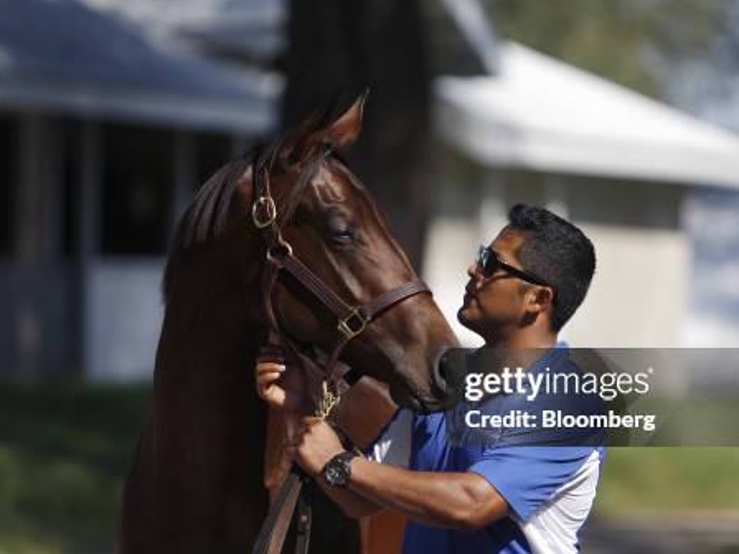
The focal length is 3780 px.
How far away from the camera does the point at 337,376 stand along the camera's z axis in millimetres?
8960

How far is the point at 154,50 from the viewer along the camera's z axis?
3962 centimetres

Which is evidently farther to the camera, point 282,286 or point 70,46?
point 70,46

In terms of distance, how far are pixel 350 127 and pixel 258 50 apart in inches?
1353

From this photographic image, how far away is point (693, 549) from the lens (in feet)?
87.6

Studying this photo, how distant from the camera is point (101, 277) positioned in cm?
3893

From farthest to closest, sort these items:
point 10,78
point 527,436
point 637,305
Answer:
point 637,305, point 10,78, point 527,436

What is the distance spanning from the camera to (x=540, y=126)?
4701 centimetres

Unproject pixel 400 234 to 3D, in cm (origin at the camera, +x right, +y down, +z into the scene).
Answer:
(19, -26, 2320)

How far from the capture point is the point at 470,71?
45.3 m

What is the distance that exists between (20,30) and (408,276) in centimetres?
2841

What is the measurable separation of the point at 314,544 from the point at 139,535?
512 millimetres

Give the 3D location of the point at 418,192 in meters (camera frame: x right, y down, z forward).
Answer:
(0.31, -0.54, 24.00)

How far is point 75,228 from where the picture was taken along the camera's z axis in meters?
39.2

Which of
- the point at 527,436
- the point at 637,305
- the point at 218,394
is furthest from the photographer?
the point at 637,305

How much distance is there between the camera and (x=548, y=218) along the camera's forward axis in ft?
26.5

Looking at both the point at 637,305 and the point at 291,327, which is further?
the point at 637,305

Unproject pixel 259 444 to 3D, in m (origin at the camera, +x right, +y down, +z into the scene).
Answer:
(-0.27, 0.41, 9.22)

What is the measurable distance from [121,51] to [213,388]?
2916 centimetres

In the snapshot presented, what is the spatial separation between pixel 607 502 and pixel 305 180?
2326 cm

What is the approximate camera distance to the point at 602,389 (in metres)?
7.90

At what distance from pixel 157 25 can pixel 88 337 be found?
6610mm

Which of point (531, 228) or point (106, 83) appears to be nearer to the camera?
point (531, 228)
